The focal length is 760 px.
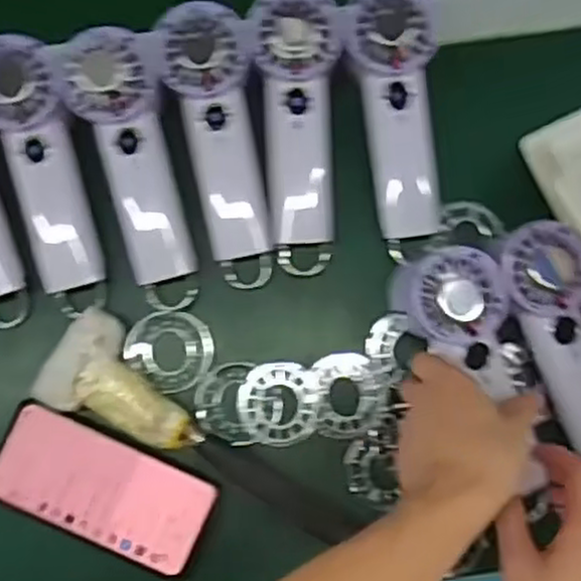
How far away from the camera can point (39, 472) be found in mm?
546

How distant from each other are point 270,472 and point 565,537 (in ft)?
0.69

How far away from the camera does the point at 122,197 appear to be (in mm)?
545

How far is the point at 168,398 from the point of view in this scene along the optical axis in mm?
554

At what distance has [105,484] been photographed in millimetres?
546

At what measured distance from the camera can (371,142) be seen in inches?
21.62

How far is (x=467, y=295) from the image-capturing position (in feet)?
1.61

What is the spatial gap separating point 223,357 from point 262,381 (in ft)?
0.11

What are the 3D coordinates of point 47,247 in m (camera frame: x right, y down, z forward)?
(-0.170, -0.030, 0.542)

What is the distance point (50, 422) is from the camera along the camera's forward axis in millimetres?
545

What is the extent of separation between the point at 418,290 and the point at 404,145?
113 millimetres

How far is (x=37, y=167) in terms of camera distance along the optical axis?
544mm

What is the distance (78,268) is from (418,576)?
1.066ft

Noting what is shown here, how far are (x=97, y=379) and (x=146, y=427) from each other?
0.155 feet

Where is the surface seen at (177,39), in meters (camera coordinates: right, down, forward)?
(-0.077, -0.172, 0.530)

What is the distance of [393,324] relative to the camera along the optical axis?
556 millimetres

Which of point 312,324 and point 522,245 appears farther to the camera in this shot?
point 312,324

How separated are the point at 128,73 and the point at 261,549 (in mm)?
351

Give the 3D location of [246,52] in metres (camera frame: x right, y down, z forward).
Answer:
(-0.031, -0.164, 0.532)
